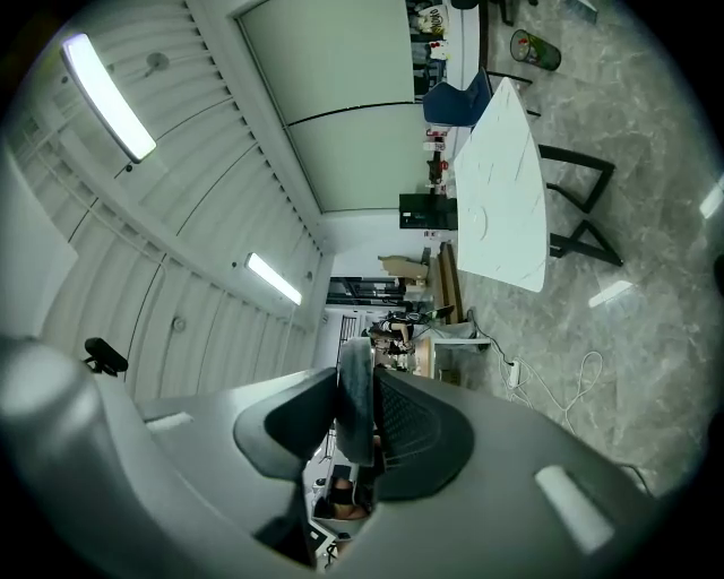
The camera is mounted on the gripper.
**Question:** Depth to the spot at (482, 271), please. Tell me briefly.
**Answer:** The camera is separated from the spot at (482, 271) by 0.71 m.

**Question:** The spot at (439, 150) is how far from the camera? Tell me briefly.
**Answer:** From the viewpoint of this photo, the spot at (439, 150) is 2.01 m away.

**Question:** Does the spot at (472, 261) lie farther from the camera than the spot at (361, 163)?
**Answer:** nope

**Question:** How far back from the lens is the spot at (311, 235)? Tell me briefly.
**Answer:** Relative to the camera, the spot at (311, 235) sits at a depth of 3.79 m.

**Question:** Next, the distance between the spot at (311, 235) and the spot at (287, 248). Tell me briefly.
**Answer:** The real-world distance between the spot at (311, 235) and the spot at (287, 248) is approximately 1.01 m.

